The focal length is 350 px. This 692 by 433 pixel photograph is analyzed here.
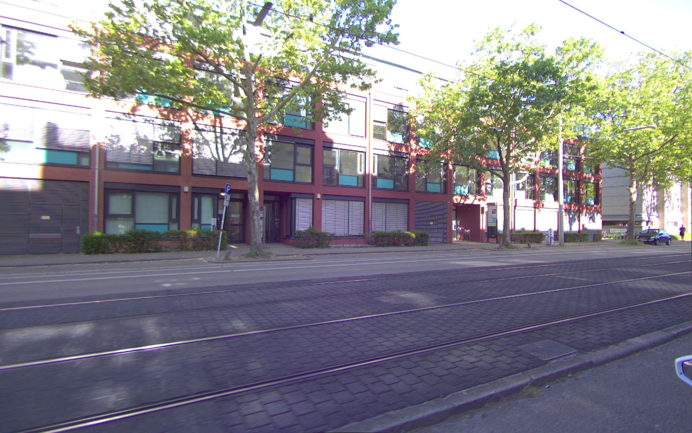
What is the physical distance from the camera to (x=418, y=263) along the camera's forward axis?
12.6 metres

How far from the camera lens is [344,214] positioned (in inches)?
910

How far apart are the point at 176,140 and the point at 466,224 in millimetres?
22875

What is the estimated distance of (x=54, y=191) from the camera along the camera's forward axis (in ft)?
51.7

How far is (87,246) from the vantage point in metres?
14.8

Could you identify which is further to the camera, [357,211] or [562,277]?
[357,211]

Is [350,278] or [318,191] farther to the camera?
[318,191]

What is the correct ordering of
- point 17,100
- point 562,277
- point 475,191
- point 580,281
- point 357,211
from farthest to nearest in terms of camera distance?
point 475,191 > point 357,211 > point 17,100 > point 562,277 > point 580,281

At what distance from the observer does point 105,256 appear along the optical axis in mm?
13261

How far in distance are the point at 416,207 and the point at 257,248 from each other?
1409cm

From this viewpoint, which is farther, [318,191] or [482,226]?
[482,226]

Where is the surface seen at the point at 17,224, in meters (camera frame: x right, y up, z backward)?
(-14.10, -0.24, -15.13)

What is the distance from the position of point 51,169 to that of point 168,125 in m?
5.21

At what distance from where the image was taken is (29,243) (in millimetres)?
15301

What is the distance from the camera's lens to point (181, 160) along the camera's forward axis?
59.6 ft

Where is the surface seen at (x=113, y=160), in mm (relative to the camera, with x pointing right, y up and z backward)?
(-11281, 2680, -17012)

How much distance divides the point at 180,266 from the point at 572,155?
38793mm

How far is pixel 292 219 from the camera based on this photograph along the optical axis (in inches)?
842

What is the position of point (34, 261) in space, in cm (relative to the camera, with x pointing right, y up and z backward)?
(-1080, -139, -1218)

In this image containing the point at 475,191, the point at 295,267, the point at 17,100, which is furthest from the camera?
the point at 475,191

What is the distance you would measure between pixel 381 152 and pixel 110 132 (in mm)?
15727

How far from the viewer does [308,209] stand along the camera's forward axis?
861 inches

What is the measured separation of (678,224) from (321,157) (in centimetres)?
4523
